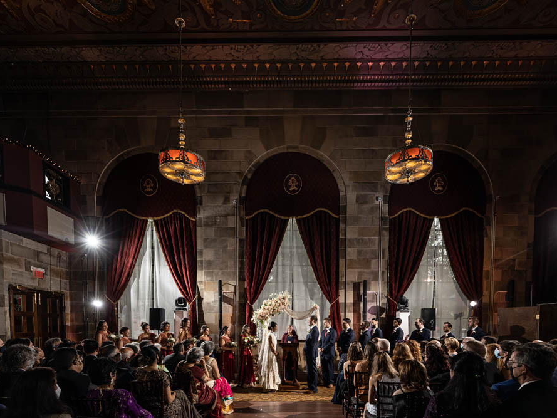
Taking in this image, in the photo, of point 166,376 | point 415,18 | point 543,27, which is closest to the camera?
point 166,376

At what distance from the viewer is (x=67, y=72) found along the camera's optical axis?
29.8 ft

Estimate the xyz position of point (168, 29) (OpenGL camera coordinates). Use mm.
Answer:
(-2434, 3979, -8130)

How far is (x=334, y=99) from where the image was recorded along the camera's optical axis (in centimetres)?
932

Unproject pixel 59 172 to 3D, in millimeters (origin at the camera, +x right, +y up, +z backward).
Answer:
(-4925, 832, -8260)

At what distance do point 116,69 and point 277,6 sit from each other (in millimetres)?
4297

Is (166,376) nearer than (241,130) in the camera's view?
Yes

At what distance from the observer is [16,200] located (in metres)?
6.53

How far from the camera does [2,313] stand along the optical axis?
22.8ft

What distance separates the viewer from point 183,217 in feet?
31.3

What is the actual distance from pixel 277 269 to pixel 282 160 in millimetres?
2864

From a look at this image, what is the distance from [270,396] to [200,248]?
384cm

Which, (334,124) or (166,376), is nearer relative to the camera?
(166,376)

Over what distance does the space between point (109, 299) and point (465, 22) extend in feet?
34.7

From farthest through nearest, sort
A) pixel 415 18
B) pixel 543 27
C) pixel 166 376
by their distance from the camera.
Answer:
1. pixel 543 27
2. pixel 415 18
3. pixel 166 376

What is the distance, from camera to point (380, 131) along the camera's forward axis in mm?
9307

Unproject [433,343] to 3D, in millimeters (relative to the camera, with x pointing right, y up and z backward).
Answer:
(2019, -1742, -4739)

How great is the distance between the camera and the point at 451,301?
30.8ft

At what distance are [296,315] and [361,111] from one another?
541cm

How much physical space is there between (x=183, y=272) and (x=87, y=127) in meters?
4.48

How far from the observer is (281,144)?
30.8 feet

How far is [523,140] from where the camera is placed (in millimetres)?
9210

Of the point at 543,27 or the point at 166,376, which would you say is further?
the point at 543,27
